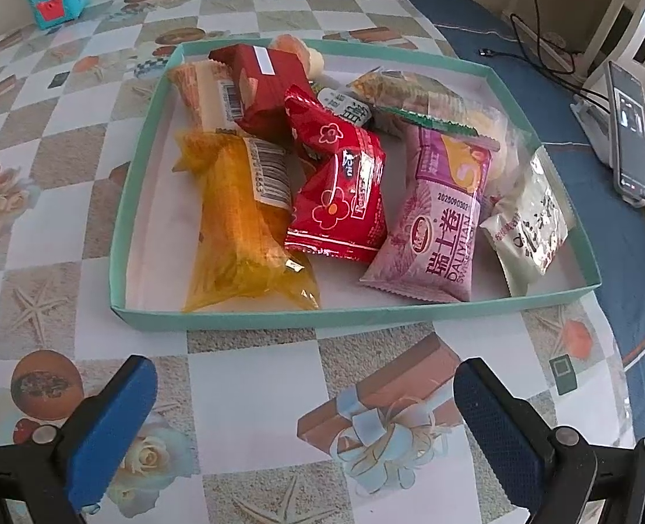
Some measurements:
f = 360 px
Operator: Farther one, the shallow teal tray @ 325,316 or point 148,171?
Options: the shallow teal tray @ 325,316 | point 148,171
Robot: point 148,171
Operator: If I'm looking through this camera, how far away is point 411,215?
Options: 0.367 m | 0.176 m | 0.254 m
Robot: 0.176 m
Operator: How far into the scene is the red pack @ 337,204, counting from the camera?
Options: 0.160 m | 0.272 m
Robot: 0.160 m
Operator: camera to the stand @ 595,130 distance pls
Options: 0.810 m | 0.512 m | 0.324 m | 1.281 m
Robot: 0.324 m
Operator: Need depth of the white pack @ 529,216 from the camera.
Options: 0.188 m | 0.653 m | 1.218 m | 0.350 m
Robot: 0.188 m
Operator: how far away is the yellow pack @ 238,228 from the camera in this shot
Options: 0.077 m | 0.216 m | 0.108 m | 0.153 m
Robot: 0.153 m
